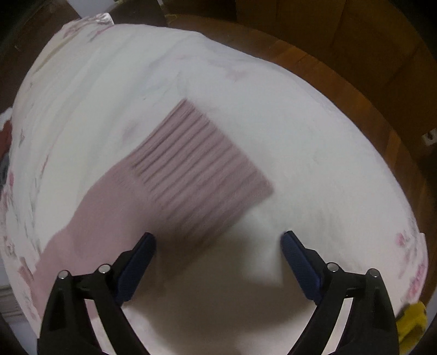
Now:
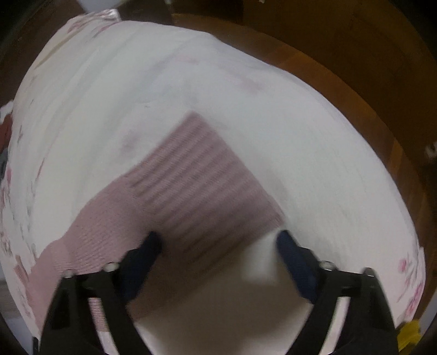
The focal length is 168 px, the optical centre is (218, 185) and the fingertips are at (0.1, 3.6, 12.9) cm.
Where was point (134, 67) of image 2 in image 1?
[132, 65]
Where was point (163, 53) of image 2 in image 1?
[158, 52]
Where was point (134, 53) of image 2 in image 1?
[131, 53]
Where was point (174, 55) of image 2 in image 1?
[168, 53]
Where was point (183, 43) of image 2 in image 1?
[177, 42]
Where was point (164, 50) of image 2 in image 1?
[160, 49]
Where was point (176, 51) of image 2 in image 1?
[171, 49]
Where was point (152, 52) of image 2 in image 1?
[149, 51]
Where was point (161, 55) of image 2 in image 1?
[156, 53]
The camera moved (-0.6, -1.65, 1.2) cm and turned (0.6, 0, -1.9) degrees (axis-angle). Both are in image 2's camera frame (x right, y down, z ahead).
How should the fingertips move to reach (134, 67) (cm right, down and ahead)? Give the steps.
Same point in image 1: (132, 65)
Lens distortion: too large to triangulate
Estimated depth ~ 14.0 cm
Right of the camera ~ -9.8 cm
Down from the camera ~ -13.7 cm
Offset = (right, down, depth) - fingertips = (-9.8, -13.7, 14.0) - (0.1, 3.6, 12.9) = (-9.9, -17.3, 1.1) cm
Is that point where the fingertips would close? no
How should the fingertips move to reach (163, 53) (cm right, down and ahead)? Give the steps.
Same point in image 1: (158, 52)
Lens distortion: too large to triangulate
Estimated depth ~ 13.8 cm
Right of the camera ~ -6.3 cm
Down from the camera ~ -14.9 cm
Offset = (right, down, depth) - fingertips = (-6.3, -14.9, 13.8) - (0.1, 3.6, 12.9) = (-6.4, -18.5, 0.9) cm
Is that point where the fingertips would close? no
